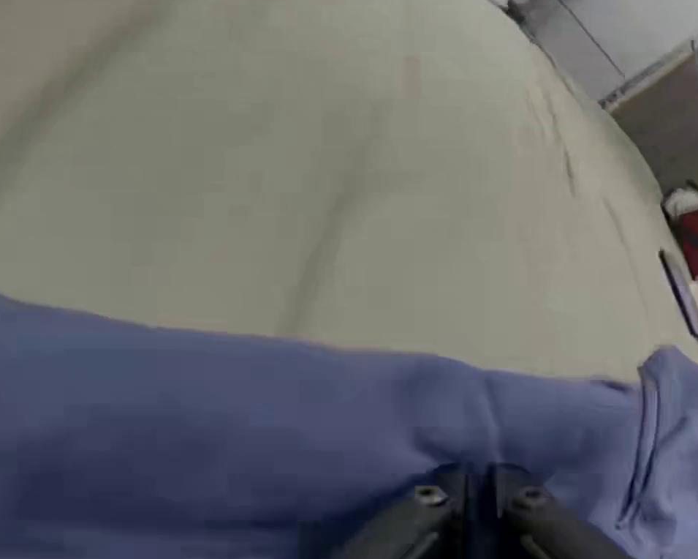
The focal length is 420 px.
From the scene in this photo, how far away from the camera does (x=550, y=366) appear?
19.9 centimetres

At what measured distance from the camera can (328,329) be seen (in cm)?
13.7

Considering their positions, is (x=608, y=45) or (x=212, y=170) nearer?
(x=212, y=170)

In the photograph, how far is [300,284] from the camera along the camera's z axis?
0.464ft

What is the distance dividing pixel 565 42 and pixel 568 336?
3.252 m

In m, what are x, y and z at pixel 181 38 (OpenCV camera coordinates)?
(-0.085, -0.107, 0.167)

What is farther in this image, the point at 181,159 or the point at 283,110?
the point at 283,110

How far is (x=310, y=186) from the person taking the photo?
0.552ft

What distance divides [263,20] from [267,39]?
0.062 ft

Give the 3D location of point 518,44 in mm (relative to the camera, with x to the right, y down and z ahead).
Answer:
(302, -471, 688)

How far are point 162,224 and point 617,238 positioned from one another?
18.08 inches

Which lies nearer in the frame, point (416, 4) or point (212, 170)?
point (212, 170)

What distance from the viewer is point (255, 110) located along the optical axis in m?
0.172

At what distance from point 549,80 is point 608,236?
0.449 meters

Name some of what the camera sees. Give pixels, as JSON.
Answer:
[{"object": "crumpled blue cotton short-sleeved shirt", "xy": [147, 440]}]

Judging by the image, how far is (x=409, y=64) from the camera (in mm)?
294

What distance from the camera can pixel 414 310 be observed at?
16.5 centimetres

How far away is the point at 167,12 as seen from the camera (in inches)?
6.69
